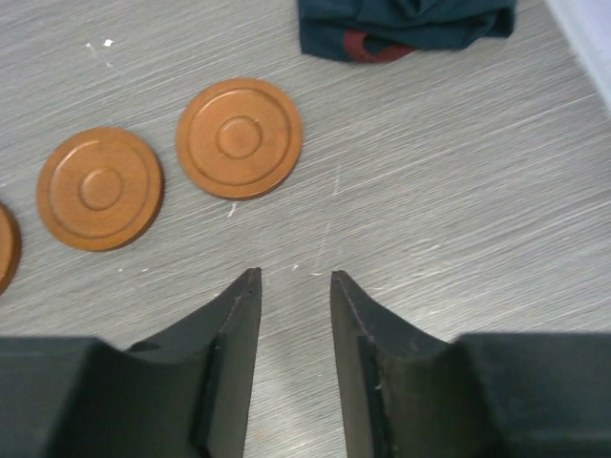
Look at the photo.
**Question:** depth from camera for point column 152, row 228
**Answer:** About 32.0 cm.

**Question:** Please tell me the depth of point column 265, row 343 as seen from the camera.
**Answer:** About 29.7 cm.

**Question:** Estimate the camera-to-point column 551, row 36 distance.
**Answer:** About 32.9 cm.

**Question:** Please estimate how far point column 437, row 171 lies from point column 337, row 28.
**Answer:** About 14.7 cm.

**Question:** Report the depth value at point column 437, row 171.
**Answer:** About 31.3 cm.

